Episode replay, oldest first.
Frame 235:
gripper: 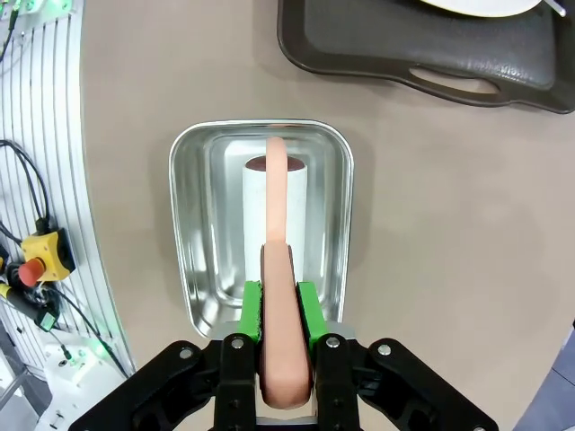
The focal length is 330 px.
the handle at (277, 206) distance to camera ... 17.8 cm
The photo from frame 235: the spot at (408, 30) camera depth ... 22.3 cm
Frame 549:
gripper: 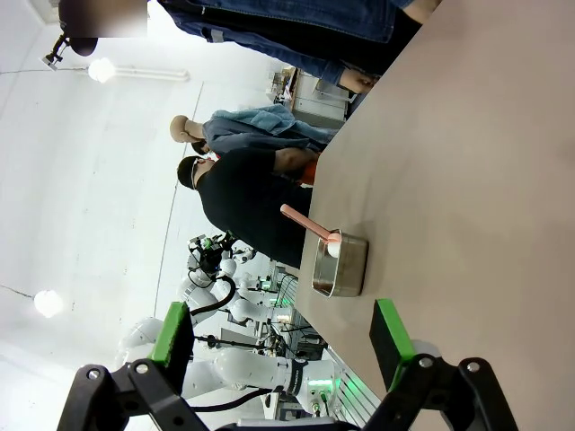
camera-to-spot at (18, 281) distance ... 341.7 cm
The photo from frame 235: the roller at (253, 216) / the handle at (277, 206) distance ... 3.1 cm
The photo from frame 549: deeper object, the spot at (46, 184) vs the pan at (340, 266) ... The spot at (46, 184)
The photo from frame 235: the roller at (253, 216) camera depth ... 20.5 cm
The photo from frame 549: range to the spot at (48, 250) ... 366.6 cm
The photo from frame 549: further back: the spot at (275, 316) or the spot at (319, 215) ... The spot at (275, 316)
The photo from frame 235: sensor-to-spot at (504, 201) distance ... 26.6 cm
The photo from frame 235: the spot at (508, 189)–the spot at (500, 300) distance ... 12.6 cm
